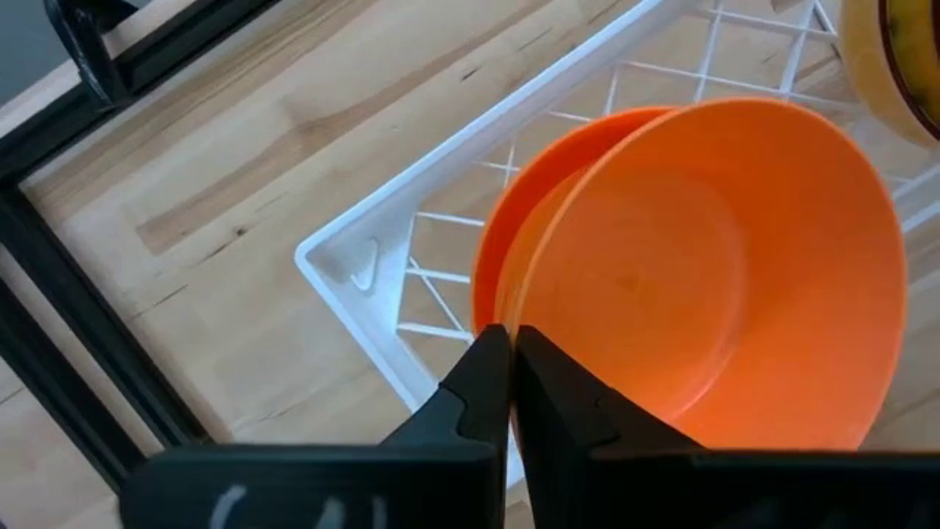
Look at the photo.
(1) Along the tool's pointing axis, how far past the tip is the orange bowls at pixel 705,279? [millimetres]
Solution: ~48 millimeters
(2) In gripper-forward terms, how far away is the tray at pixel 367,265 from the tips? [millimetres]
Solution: ~95 millimeters
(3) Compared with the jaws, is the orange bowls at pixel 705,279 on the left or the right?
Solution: right
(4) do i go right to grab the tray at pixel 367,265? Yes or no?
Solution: no
